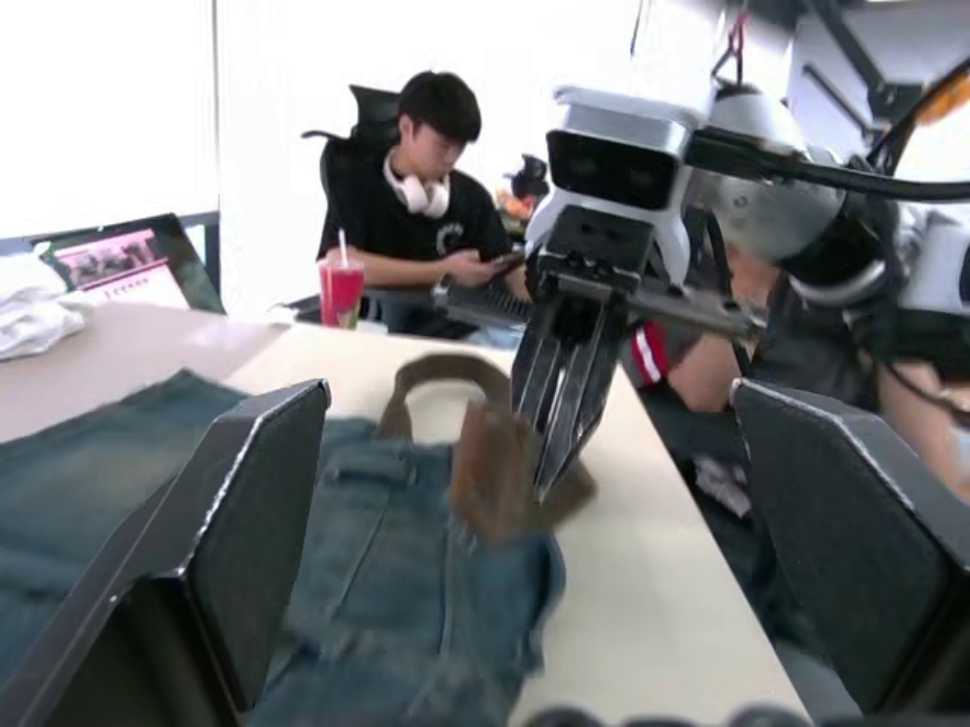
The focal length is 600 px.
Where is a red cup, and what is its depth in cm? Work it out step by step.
Pixel: (341, 280)
Edges: (322, 295), (361, 295)
Size in the image = 361 − 322 = 39 px
Real size ≈ 7.2 cm
Distance from the camera = focal length × real size ÷ size in the image = 600 × 7.2 ÷ 39 = 110.8 cm
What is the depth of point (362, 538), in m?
0.325
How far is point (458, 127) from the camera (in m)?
1.351
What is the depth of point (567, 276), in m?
0.221
